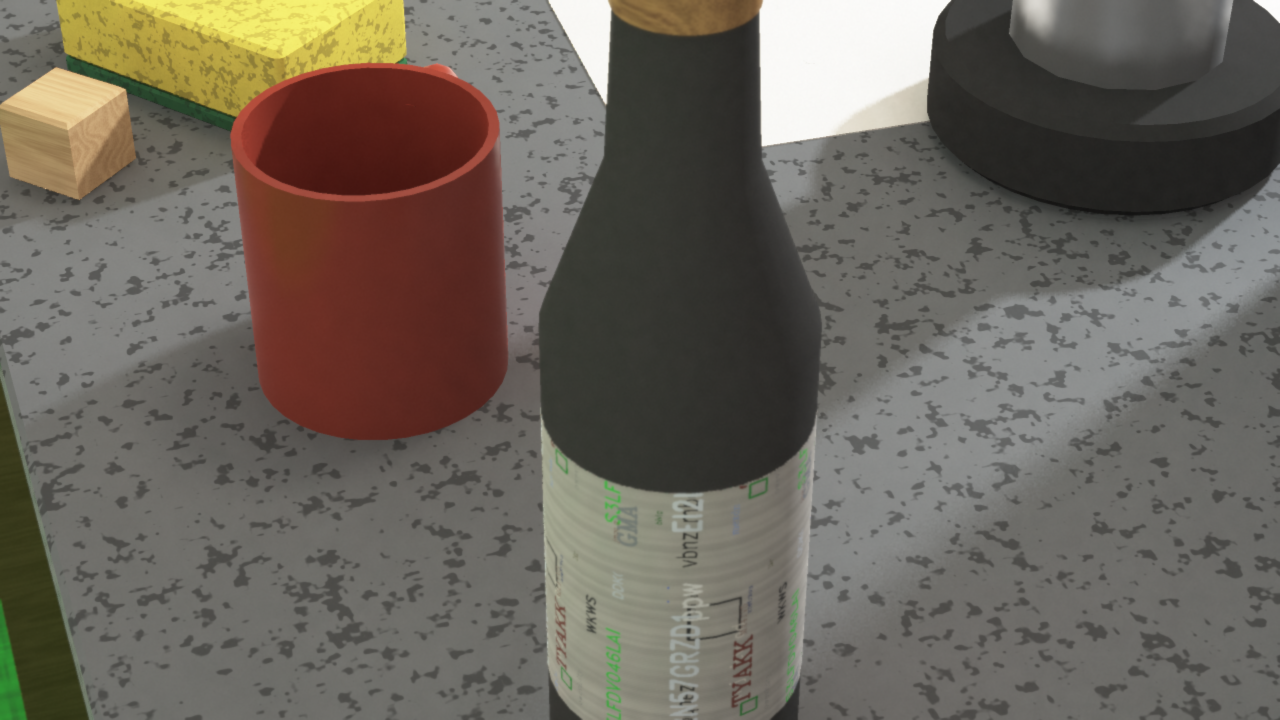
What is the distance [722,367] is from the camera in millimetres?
467

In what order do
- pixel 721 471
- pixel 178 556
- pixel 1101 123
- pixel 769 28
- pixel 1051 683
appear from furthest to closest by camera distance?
pixel 769 28 > pixel 1101 123 > pixel 178 556 > pixel 1051 683 > pixel 721 471

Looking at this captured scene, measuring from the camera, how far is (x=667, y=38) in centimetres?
43.6

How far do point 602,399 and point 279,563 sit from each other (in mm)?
193

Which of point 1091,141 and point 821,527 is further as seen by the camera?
point 1091,141

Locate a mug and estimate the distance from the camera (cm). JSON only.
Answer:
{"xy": [376, 268], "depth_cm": 64.3}

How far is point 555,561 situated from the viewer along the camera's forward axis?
0.515 meters

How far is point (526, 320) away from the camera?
0.728 meters

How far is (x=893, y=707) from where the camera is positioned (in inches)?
23.33

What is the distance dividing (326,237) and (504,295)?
0.071 metres

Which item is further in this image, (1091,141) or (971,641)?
(1091,141)

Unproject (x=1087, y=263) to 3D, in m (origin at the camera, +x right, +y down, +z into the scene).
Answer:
(0.145, -0.031, 0.754)

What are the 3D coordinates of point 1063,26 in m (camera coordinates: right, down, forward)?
(0.140, -0.110, 0.769)

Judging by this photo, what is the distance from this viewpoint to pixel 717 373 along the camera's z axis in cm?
46.7

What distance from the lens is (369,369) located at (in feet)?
2.178

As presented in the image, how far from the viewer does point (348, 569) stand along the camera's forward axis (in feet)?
2.080

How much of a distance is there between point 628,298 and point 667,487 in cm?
4.3

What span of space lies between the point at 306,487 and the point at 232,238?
0.133m
